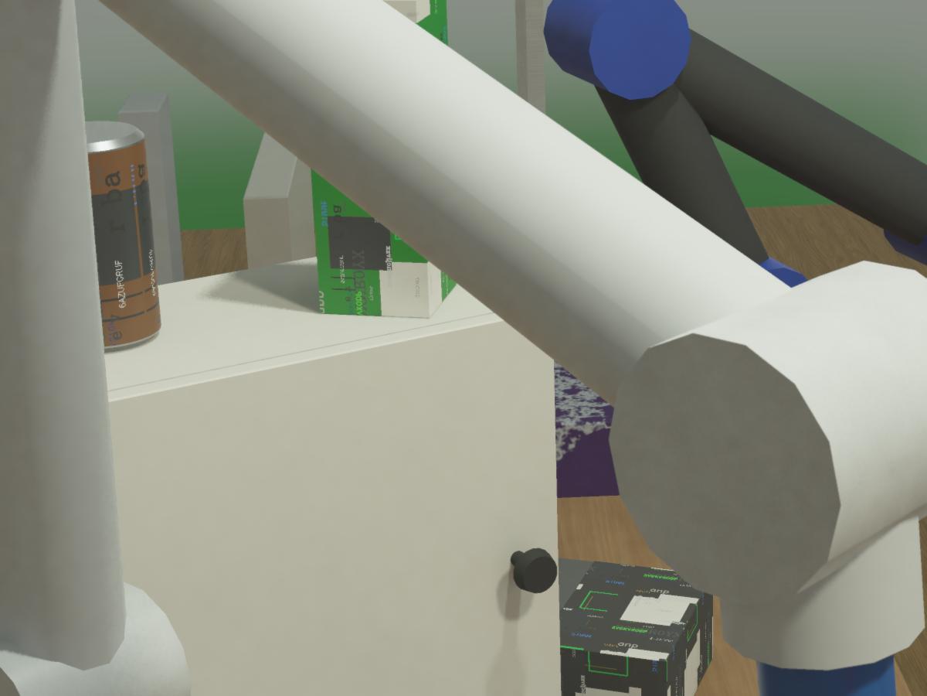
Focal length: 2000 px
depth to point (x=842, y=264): 17.7 feet
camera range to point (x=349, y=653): 3.9 feet
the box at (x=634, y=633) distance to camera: 4.3 feet
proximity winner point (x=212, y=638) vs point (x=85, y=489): point (x=85, y=489)
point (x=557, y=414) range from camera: 10.7 feet
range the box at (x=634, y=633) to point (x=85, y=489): 1.5 feet
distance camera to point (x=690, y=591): 4.5 feet
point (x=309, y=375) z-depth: 3.7 feet
